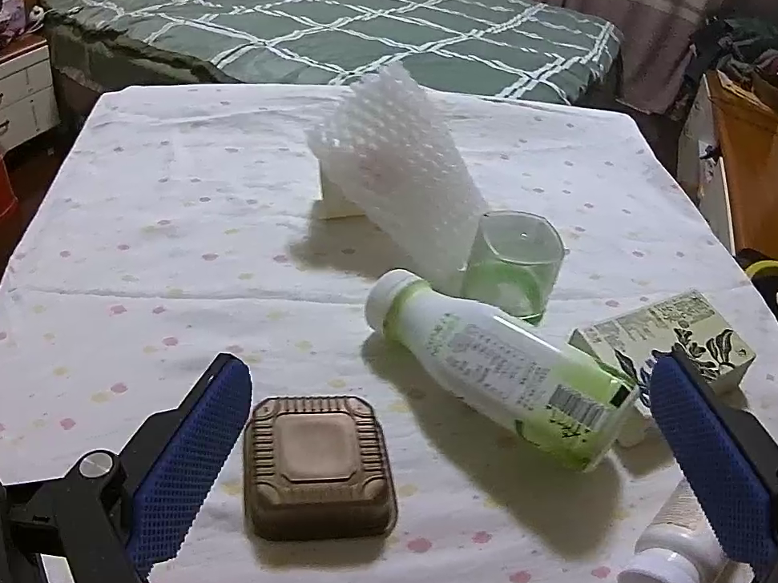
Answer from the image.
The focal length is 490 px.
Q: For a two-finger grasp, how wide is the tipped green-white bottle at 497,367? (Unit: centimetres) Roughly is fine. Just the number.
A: 5
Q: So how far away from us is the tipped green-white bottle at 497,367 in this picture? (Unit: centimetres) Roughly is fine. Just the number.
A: 22
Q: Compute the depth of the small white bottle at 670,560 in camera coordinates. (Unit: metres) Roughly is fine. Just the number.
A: 0.16
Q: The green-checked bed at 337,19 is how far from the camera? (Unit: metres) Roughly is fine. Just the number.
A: 1.48
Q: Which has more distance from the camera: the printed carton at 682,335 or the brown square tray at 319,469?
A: printed carton
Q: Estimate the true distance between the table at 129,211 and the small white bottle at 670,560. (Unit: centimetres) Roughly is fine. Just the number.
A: 41
